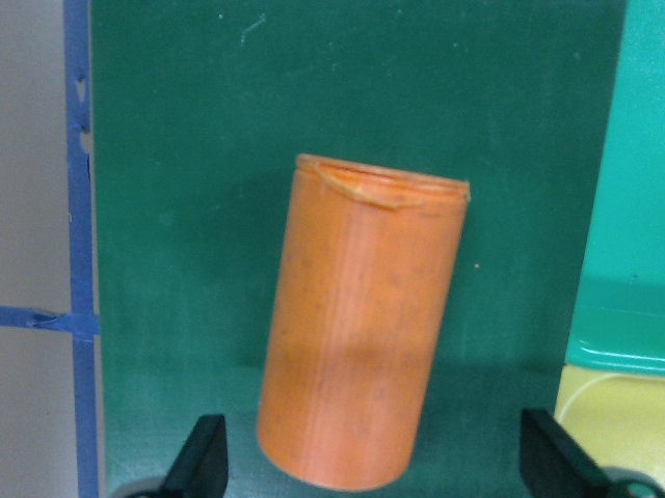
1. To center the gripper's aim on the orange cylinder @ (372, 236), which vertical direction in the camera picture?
Up
